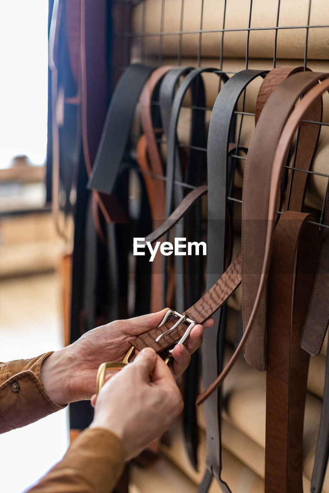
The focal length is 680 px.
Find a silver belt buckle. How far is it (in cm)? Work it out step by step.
Pixel: (174, 327)
Edges: (165, 361), (181, 313)
Apparent span = sqrt((181 - 165)**2 + (361 - 313)**2) = 51 px
Actual span ~ 5.4 cm
Depth = focal length * actual span / apparent span = 680 * 5.4 / 51 = 72.0 cm
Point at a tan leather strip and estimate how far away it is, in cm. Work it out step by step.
Pixel: (264, 200)
Edges: (246, 360), (288, 77)
Apparent span = sqrt((288 - 246)**2 + (360 - 77)**2) = 286 px
Actual span ~ 28.1 cm
Depth = focal length * actual span / apparent span = 680 * 28.1 / 286 = 66.8 cm
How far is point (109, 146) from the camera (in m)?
0.972
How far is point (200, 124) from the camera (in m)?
0.933
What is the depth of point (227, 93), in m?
0.740
